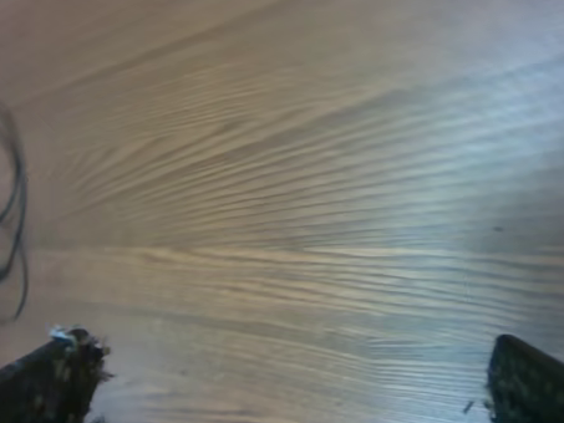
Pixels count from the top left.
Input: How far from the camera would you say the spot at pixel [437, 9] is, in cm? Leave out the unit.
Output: 27.7
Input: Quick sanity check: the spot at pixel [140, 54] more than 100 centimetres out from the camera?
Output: Nope
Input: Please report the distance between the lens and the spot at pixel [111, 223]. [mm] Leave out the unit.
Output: 500
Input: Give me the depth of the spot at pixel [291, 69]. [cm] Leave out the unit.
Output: 34.4
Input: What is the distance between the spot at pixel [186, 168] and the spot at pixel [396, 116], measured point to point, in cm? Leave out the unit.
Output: 22.4
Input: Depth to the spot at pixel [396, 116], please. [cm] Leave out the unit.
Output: 30.0
